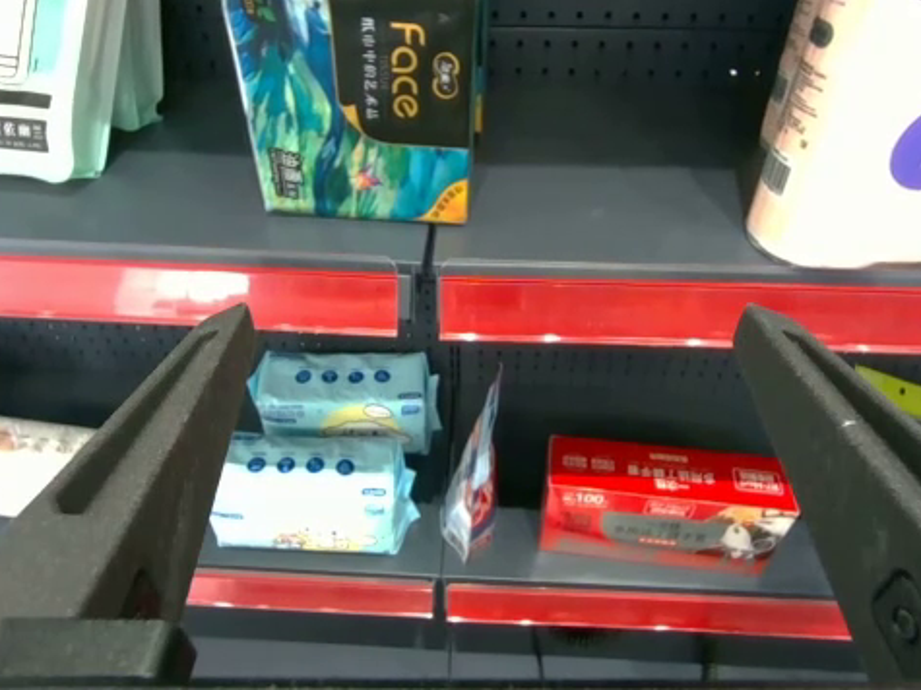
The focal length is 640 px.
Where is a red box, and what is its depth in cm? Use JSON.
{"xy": [675, 506], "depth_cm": 62.5}
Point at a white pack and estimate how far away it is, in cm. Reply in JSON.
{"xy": [920, 128], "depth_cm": 33.3}
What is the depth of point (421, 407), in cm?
72.7
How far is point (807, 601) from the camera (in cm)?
66.1
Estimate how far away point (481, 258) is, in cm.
40.0
